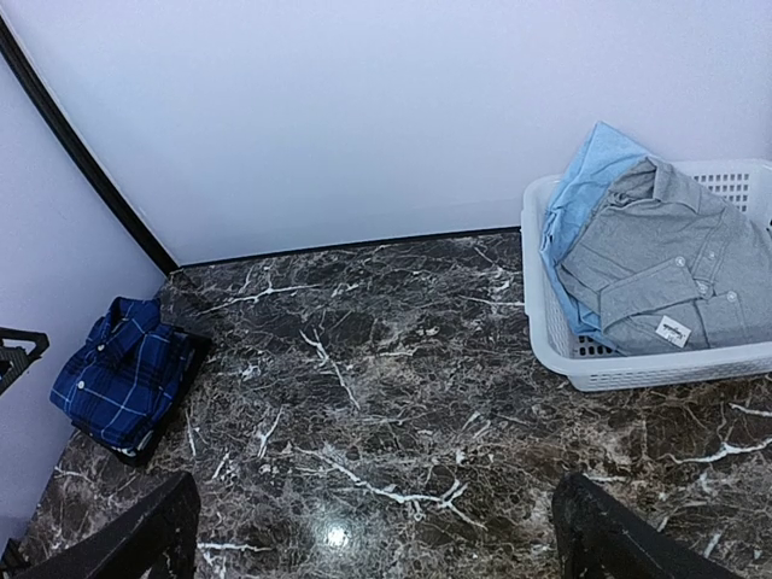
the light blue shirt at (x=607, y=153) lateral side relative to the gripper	Right
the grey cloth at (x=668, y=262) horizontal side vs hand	Right
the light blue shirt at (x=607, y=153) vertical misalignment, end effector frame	Up: 56 millimeters
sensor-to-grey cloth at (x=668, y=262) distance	362 millimeters
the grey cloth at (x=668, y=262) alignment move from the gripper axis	Right: 310 millimeters, down: 42 millimeters
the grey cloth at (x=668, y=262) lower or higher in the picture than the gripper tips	Higher
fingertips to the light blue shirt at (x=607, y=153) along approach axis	348 millimeters
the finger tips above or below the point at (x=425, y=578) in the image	Above
